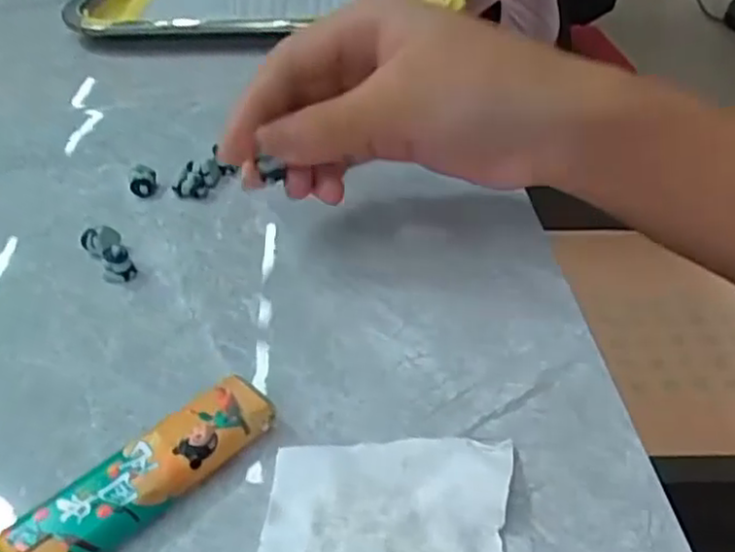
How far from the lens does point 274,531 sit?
7.35 inches

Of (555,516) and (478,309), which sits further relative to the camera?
(478,309)

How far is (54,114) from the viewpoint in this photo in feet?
1.23

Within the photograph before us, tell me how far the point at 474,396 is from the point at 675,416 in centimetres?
44.4

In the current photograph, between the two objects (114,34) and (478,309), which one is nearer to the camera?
(478,309)

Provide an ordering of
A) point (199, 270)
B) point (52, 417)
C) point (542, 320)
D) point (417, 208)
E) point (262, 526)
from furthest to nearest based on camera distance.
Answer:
1. point (417, 208)
2. point (199, 270)
3. point (542, 320)
4. point (52, 417)
5. point (262, 526)

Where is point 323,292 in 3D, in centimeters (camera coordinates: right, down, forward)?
(-1.7, 0.6, 26.3)

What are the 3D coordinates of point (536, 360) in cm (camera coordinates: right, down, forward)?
(5.6, 2.8, 23.4)

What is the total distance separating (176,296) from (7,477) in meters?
0.09

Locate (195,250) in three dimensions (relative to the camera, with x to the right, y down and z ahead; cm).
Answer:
(-7.0, -1.0, 28.4)

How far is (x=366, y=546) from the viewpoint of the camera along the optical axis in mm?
182

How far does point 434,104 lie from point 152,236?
13.2 cm

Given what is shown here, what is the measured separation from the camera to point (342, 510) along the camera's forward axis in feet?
0.62

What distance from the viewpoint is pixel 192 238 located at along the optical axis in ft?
0.95

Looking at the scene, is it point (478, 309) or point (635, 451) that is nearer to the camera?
point (635, 451)

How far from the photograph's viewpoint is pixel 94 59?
430 millimetres

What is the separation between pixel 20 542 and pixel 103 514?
0.066ft

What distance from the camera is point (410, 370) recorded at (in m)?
0.23

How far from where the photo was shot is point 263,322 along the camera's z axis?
0.25 m

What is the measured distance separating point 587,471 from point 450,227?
0.403 feet

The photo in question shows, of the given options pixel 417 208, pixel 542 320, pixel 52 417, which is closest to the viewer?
pixel 52 417

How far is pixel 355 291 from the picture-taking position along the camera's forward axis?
0.26 metres

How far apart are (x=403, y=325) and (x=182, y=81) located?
9.39 inches
